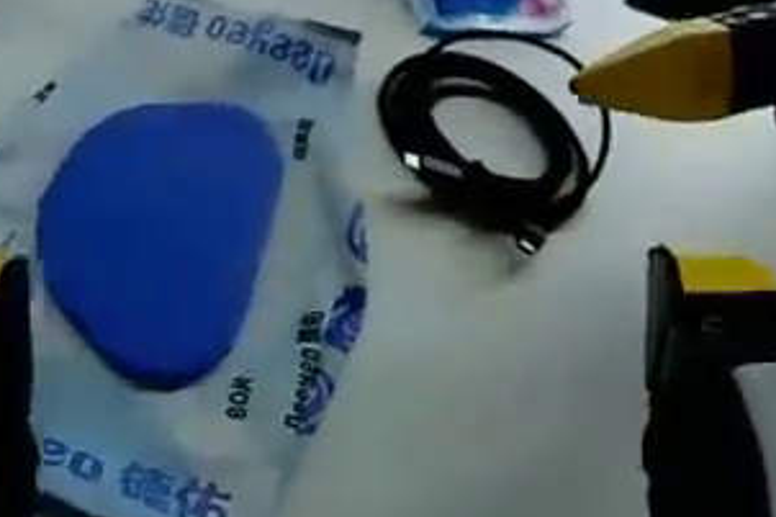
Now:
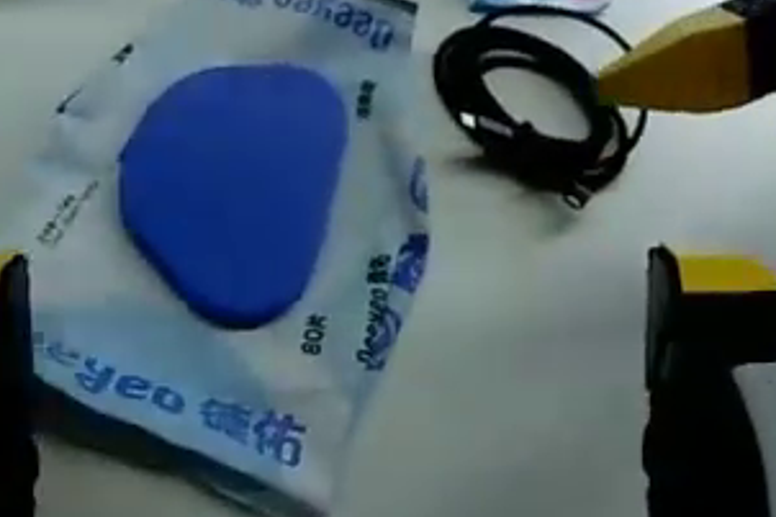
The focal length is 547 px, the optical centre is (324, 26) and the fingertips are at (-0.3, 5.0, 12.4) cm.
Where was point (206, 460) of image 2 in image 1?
out of view
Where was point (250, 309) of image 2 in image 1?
[174, 369]
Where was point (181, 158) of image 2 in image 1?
[103, 205]
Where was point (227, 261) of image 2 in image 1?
[149, 318]
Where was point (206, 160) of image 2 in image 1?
[128, 209]
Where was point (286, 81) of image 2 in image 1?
[217, 119]
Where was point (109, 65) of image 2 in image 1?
[29, 104]
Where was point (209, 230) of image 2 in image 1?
[129, 285]
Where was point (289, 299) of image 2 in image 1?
[215, 357]
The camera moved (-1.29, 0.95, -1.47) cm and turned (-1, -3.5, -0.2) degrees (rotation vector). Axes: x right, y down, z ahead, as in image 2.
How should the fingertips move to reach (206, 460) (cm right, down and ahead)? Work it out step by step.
Same point in image 1: out of view, so can't triangulate
Estimated depth ~ 9.6 cm
Right of the camera ~ -2.8 cm
Down from the camera ~ 10.2 cm
From the fingertips = (right, down, depth) - fingertips = (-2.8, 10.2, 9.6) - (-0.3, 5.0, 12.4) = (-2.5, 5.2, -2.8) cm
Between the fingers? no
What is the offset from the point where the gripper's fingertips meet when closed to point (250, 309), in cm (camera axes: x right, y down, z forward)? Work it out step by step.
Same point in image 1: (174, 369)
Lens distortion: too large to triangulate
Estimated depth ~ 13.9 cm
Right of the camera ~ -2.1 cm
Down from the camera ~ 8.0 cm
From the fingertips = (right, down, depth) - fingertips = (-2.1, 8.0, 13.9) - (-0.3, 5.0, 12.4) = (-1.8, 3.0, 1.5) cm
Between the fingers? no
